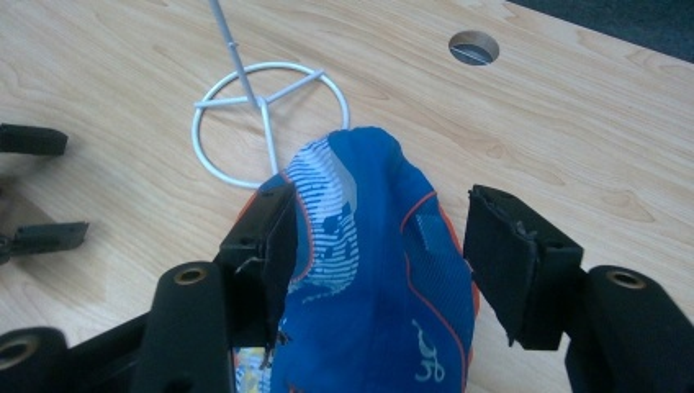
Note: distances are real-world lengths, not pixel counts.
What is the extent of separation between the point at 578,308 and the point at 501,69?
325mm

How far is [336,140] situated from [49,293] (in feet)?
0.758

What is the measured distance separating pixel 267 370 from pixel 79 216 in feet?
0.717

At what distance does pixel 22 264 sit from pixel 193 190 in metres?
0.131

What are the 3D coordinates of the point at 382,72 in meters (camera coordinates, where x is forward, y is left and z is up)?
(0.340, -0.034, 0.118)

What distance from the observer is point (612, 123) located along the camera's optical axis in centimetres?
31.0

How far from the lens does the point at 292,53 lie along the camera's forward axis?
35.2cm

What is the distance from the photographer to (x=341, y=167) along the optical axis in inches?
8.74

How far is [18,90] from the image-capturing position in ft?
1.107

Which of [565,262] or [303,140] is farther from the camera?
[303,140]

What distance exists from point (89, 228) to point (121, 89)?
0.469 feet

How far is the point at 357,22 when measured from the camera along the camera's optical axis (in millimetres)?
372

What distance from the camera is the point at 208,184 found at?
0.290m

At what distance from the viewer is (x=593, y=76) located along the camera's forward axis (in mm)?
334

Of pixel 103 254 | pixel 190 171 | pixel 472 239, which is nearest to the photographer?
pixel 472 239

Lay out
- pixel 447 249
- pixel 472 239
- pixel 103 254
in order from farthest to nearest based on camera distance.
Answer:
pixel 103 254 → pixel 447 249 → pixel 472 239

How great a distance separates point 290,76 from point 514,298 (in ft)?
1.016

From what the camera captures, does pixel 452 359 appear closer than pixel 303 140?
Yes

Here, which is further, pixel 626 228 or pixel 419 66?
pixel 419 66

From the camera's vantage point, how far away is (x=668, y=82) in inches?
12.93

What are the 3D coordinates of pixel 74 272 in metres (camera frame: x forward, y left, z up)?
(0.258, 0.199, -0.056)

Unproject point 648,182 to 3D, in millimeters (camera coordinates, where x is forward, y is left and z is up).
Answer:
(284, -243, 11)

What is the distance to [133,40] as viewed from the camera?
1.203ft
